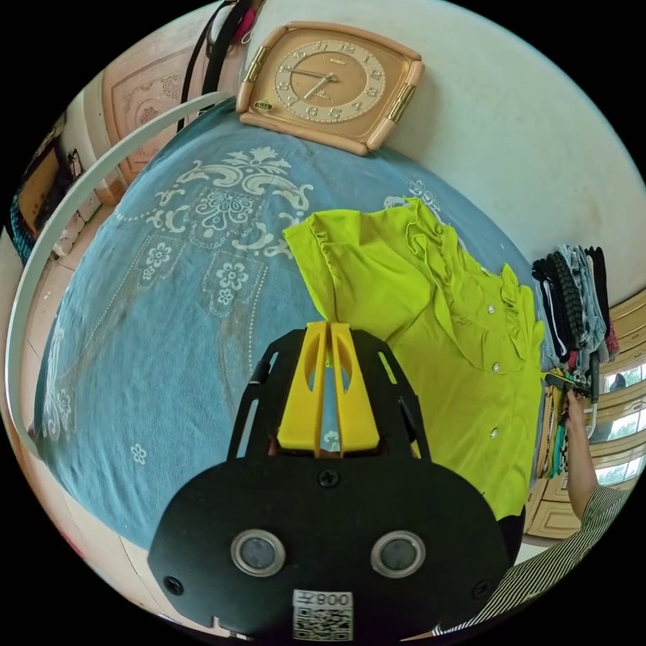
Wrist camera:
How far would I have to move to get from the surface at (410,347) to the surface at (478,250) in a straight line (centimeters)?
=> Approx. 40.4 cm.
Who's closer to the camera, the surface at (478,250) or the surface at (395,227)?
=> The surface at (395,227).
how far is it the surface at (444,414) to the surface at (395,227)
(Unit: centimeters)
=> Approx. 30.3 cm.
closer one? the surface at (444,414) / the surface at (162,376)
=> The surface at (162,376).
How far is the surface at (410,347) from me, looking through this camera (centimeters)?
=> Approx. 23.5 cm.
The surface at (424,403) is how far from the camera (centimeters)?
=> Approx. 22.7 cm.
